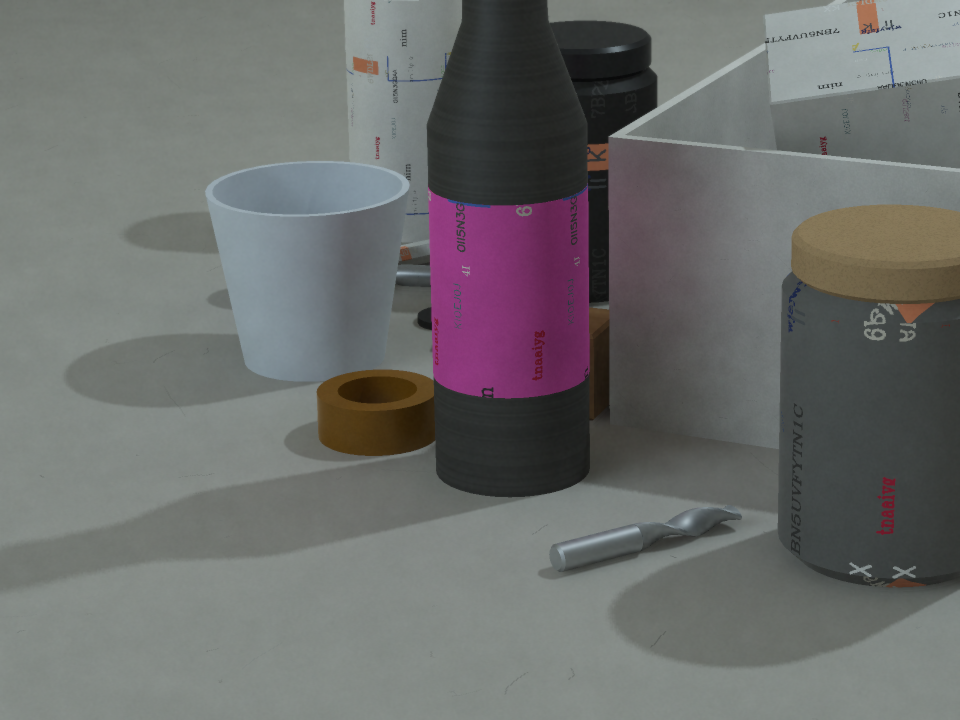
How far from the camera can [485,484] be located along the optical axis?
1.05 metres

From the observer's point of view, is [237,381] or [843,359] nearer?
[843,359]

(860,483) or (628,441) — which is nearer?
(860,483)

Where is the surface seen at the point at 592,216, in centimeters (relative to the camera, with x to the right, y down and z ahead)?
(5.1, -6.5, 125.0)

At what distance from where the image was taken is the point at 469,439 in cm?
104.6

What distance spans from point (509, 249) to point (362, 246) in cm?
15.0

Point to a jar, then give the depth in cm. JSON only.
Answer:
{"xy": [872, 396], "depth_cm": 93.5}

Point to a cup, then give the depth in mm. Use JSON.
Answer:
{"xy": [310, 263], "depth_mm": 1149}

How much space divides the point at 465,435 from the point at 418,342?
18.0cm

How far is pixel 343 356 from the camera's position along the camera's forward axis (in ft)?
3.85

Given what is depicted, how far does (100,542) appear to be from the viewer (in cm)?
101.5

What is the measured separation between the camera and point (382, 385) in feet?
3.69

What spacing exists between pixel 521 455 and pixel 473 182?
10.8 cm

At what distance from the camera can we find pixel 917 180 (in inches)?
40.58

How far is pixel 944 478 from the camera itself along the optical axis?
37.23 inches

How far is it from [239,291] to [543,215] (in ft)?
0.66

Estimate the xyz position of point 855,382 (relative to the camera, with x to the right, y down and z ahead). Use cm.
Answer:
(12.7, 0.8, 93.6)

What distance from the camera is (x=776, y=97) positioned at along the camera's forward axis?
105.9cm

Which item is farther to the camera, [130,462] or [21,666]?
[130,462]
